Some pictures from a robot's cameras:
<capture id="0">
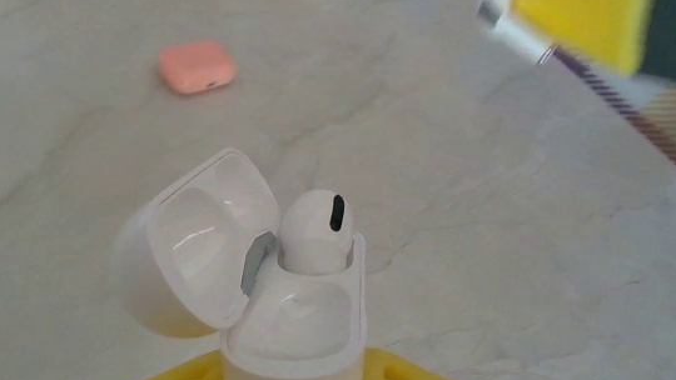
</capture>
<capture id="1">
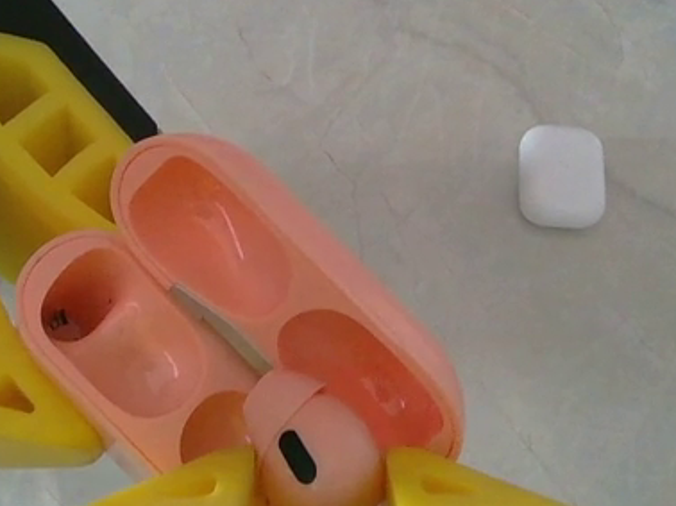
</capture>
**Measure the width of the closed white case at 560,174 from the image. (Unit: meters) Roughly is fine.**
0.05

